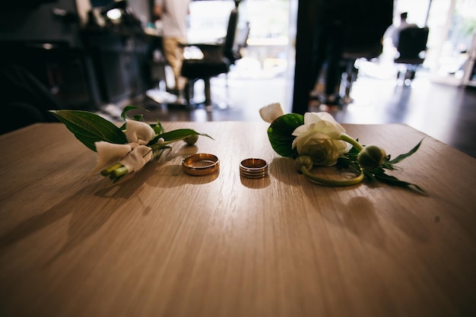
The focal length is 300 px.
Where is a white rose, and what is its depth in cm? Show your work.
Location: (320, 139)
Opposite edges: (304, 114), (337, 157)
Apparent size = √((337 - 304)² + (157 - 114)²) = 54 px
True size ≈ 3.0 cm
Distance from the camera = focal length · true size / apparent size = 300 · 3.0 / 54 = 16.7 cm
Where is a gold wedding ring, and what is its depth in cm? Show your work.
Location: (201, 164)
Opposite edges: (182, 166), (219, 163)
Apparent size = √((219 - 182)² + (166 - 163)²) = 37 px
True size ≈ 2.3 cm
Distance from the camera = focal length · true size / apparent size = 300 · 2.3 / 37 = 18.6 cm
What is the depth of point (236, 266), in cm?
10.9
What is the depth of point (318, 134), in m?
0.163
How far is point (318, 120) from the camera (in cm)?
16.3
